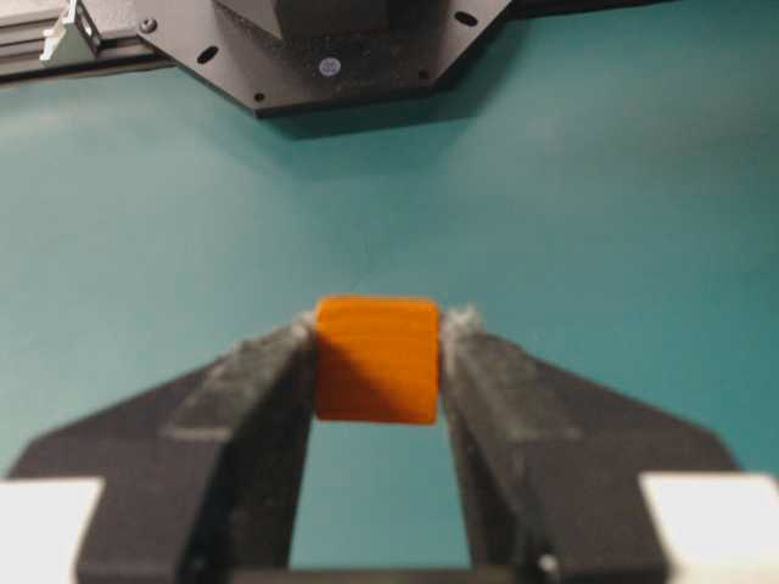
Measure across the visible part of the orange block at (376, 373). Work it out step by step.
True size ≈ 2.3 cm
Endpoints: (375, 421), (379, 298)
Size in pixels = sqrt((379 - 375)^2 + (421 - 298)^2) = 123 px
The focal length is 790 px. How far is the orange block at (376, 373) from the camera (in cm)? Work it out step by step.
Distance from the camera = focal length * true size / size in pixels = 790 * 2.3 / 123 = 14.8 cm
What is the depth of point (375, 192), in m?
0.335
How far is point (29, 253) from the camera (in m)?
0.335
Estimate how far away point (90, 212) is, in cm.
34.2
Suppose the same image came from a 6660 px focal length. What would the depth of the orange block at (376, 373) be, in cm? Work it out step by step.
Distance from the camera = focal length * true size / size in pixels = 6660 * 2.3 / 123 = 124.5 cm
